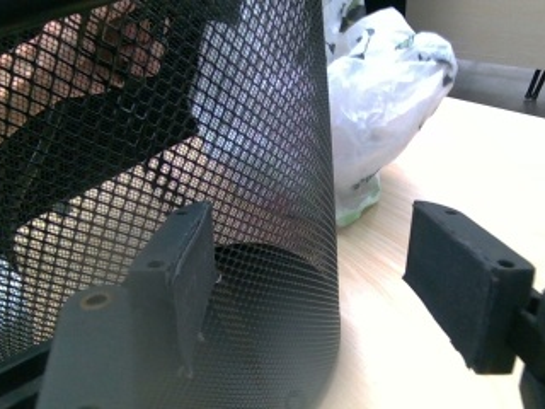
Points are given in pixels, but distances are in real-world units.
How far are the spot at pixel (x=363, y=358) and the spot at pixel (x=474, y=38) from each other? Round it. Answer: 173 cm
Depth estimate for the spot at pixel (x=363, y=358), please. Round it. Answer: 28 cm
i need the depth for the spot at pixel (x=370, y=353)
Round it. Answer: 28 cm
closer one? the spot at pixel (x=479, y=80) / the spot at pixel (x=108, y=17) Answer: The spot at pixel (x=108, y=17)
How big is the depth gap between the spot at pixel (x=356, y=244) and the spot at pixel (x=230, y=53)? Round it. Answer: 23 cm
